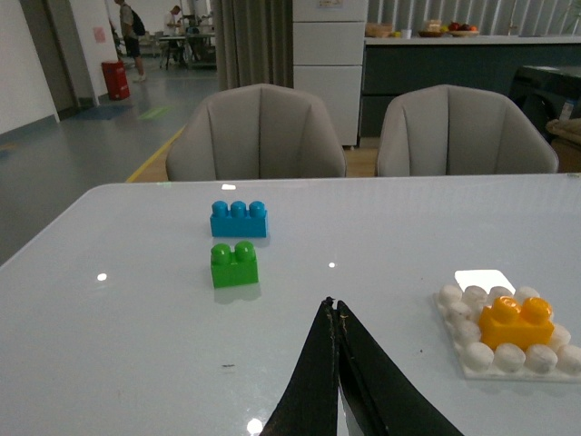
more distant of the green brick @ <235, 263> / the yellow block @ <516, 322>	the green brick
